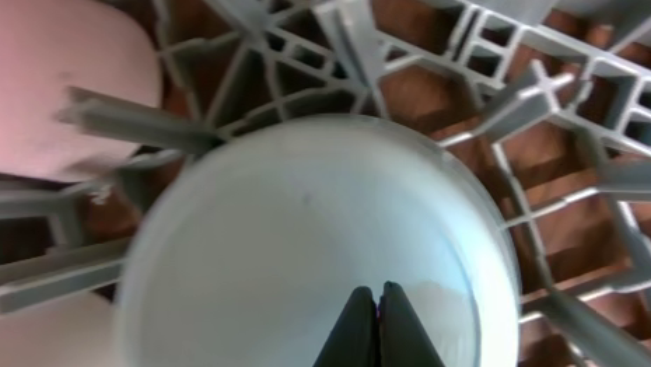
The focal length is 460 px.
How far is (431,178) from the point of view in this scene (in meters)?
0.11

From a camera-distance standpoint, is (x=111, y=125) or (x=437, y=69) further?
(x=437, y=69)

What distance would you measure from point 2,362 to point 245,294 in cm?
8.9

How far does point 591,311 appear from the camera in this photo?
0.456ft

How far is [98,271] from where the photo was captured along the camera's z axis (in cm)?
15.8

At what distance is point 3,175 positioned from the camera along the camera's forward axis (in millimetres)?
206

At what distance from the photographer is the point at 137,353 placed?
0.12m

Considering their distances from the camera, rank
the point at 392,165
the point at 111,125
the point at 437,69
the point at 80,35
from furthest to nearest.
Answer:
the point at 437,69, the point at 80,35, the point at 111,125, the point at 392,165

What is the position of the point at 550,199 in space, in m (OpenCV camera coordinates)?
(0.095, 0.007, 0.184)

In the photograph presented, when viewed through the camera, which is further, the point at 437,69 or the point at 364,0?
the point at 437,69

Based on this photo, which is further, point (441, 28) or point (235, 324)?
point (441, 28)

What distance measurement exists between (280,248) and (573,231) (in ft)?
0.45

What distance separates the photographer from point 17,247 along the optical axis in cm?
22.3

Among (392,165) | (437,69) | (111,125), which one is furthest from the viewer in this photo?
(437,69)

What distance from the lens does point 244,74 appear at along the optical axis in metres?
0.20

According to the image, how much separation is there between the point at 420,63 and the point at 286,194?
0.352ft

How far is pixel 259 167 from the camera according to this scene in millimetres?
113

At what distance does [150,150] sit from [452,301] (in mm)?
146

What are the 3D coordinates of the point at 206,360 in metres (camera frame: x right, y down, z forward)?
(-0.027, 0.041, 0.112)

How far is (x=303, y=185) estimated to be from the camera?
0.362 feet

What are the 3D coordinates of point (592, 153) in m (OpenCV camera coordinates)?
(0.108, -0.012, 0.173)

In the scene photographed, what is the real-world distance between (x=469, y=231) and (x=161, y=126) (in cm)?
10.4

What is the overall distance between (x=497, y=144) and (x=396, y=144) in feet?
0.26
